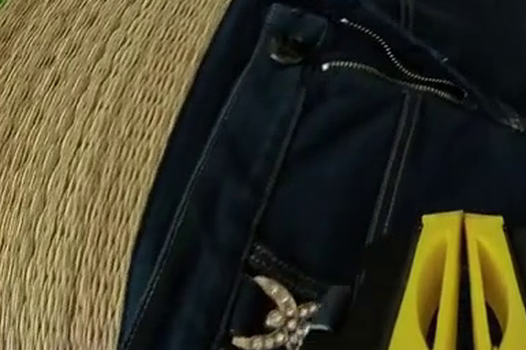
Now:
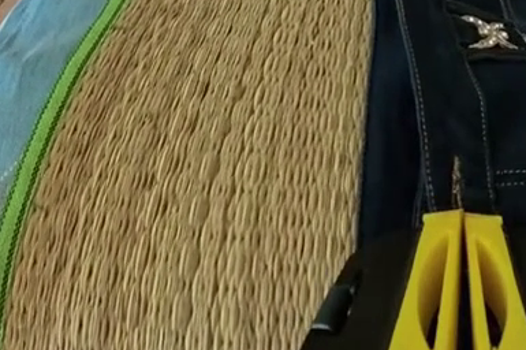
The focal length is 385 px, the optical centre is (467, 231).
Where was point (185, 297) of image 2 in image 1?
[56, 148]
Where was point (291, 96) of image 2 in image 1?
[172, 5]
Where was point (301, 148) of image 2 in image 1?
[169, 44]
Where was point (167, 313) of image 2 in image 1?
[41, 161]
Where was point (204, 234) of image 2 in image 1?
[80, 102]
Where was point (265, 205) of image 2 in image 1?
[130, 85]
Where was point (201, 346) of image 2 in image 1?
[60, 187]
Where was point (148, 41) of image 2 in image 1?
out of view
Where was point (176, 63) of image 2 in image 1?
out of view
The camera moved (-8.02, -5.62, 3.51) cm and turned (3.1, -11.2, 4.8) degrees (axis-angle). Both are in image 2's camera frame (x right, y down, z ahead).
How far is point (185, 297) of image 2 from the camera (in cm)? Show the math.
In image 1: (56, 148)
Lens distortion: too large to triangulate
Depth ≈ 16.8 cm
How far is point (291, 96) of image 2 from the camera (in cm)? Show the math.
In image 1: (172, 5)
Lens distortion: too large to triangulate
Depth ≈ 23.2 cm
